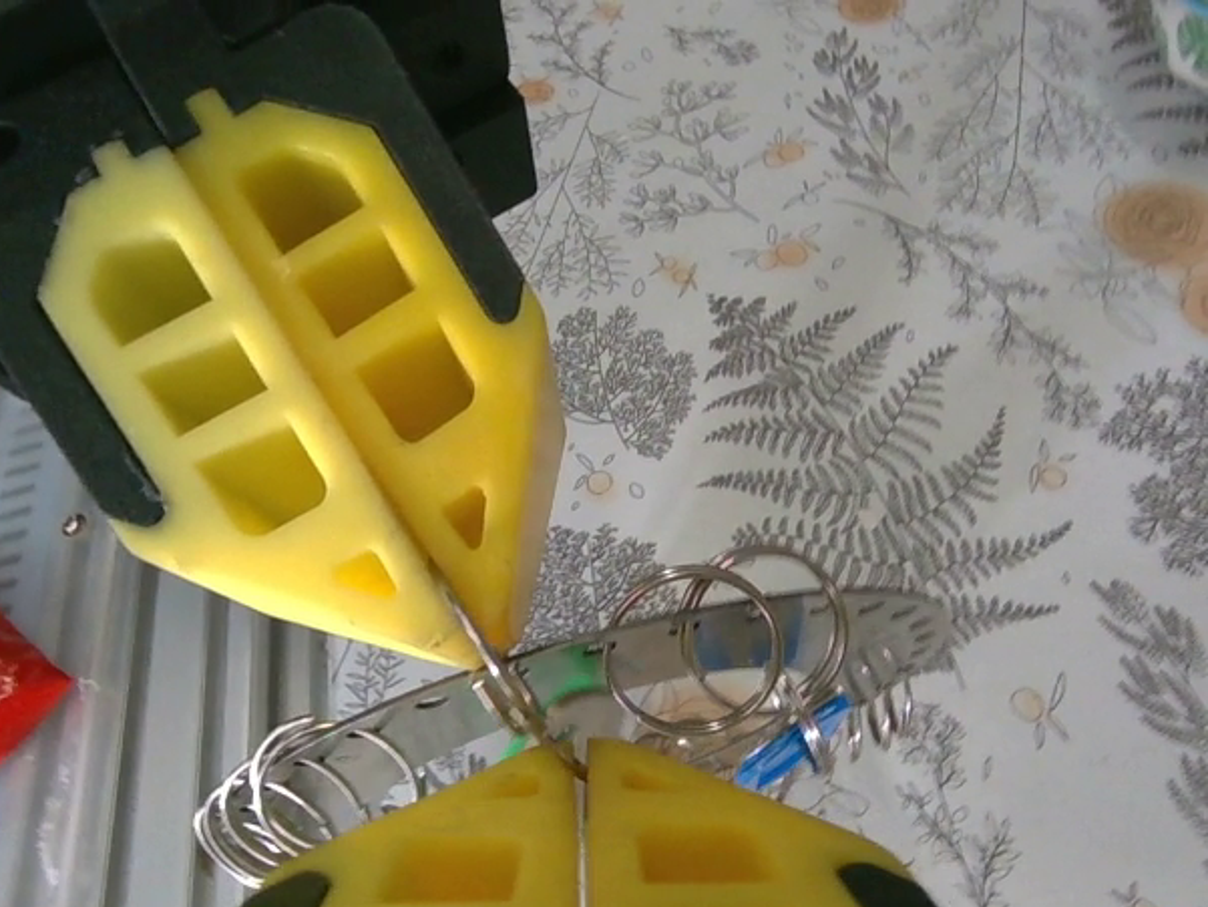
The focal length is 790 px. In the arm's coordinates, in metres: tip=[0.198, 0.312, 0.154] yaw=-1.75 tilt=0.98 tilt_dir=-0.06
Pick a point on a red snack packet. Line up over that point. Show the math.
Red snack packet: at (17, 684)
Spot straight below the gripper: (664, 869)
Offset right in the picture ≈ -0.211 m
Offset up in the picture ≈ 0.059 m
Picture right, in the arm's axes = (cos(yaw), sin(yaw)) = (cos(-1.75), sin(-1.75)) = (-0.178, -0.984)
Picture up, in the arm's axes = (-sin(yaw), cos(yaw)) = (0.984, -0.178)
Move = offset right · picture right + offset up · picture up = -0.211 · (-0.178, -0.984) + 0.059 · (0.984, -0.178) = (0.096, 0.197) m
Goal = tip + move = (0.198, 0.312) + (0.096, 0.197) = (0.294, 0.509) m
Length of the move = √(0.096² + 0.197²) = 0.219 m
Lined up to begin with (within 0.02 m)? 0.219 ≥ 0.02, so no
